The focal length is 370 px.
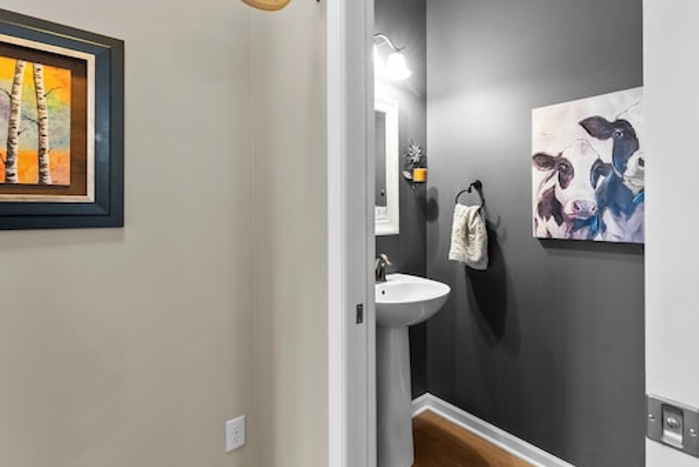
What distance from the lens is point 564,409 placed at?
1.75 m

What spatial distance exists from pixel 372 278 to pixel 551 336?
114cm

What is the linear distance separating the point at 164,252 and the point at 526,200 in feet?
5.48

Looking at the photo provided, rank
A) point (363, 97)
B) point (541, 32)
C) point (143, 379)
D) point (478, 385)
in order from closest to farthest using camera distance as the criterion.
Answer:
point (363, 97)
point (143, 379)
point (541, 32)
point (478, 385)

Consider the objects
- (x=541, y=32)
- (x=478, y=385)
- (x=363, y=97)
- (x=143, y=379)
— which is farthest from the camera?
(x=478, y=385)

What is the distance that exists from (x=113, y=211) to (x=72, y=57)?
0.49m

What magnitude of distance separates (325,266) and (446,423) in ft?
5.38

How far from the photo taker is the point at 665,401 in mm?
492

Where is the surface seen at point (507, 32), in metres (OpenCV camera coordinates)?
(0.85, -1.08, 1.85)

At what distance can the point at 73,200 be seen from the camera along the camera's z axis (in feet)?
3.99

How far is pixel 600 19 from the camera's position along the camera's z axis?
1.49m

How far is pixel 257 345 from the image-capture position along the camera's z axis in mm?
1611

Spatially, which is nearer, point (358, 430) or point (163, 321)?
point (358, 430)

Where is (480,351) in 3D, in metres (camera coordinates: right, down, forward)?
(0.76, 0.68, 2.11)

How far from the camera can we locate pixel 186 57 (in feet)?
4.54

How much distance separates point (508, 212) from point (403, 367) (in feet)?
3.24

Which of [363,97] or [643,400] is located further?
[643,400]

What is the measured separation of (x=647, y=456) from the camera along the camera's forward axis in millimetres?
518

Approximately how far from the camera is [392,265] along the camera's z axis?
2.22 m

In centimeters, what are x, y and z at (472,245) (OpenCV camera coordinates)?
(69, 6, 200)

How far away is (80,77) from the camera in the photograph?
1.20m

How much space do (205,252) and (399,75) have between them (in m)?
1.42
